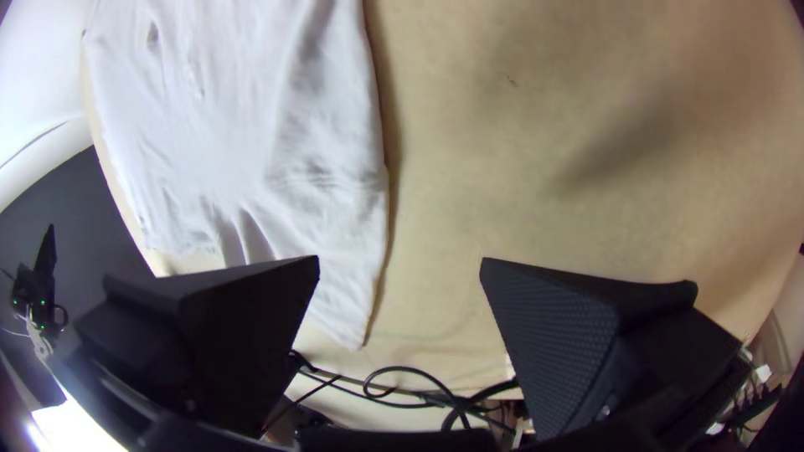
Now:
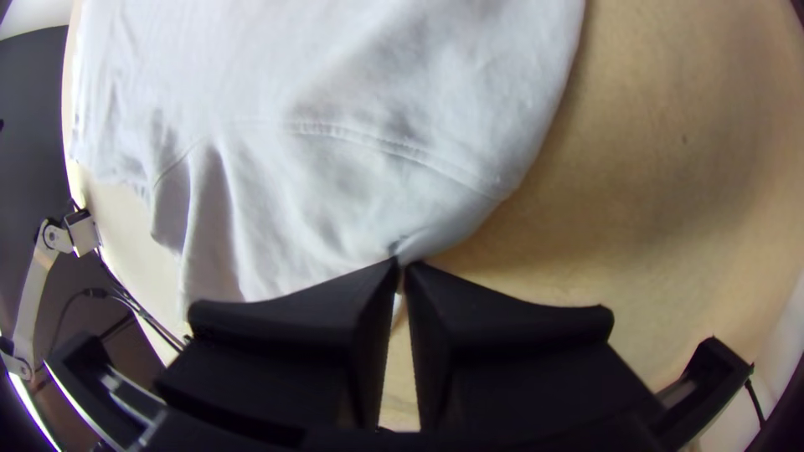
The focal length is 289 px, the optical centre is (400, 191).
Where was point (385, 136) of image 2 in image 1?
[309, 176]
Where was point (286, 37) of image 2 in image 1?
[248, 137]
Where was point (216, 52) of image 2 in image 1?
[219, 155]
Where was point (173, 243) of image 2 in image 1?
hidden
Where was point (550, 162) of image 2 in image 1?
[401, 153]
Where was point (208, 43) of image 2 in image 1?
[212, 151]
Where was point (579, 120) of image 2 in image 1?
[405, 119]
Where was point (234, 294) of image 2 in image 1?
hidden
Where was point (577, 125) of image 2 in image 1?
[405, 122]
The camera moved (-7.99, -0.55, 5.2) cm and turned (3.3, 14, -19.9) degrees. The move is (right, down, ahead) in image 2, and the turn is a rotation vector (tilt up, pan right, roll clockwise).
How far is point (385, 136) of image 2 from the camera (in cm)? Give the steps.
Match in image 1: (309, 176)
Lens distortion: small
With the camera's turn undone = (309, 176) rotated by (-3.3, -14, 19.9) degrees = (235, 145)
Parallax in x = 235 − 385 = -150 px
Pixels from centre = 235 − 400 = -165 px
Depth = (focal length × move right − pixels from centre × move ahead) / parallax = (289 × (-7.99) − (-165) × 5.2) / (-150) = (-2309.11 − (-858)) / (-150) = -1451.11 / (-150) = 9.7 cm
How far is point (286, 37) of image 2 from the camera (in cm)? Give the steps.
Match in image 1: (248, 137)
Lens distortion: too large to triangulate
Depth by eye ≈ 9.7 cm
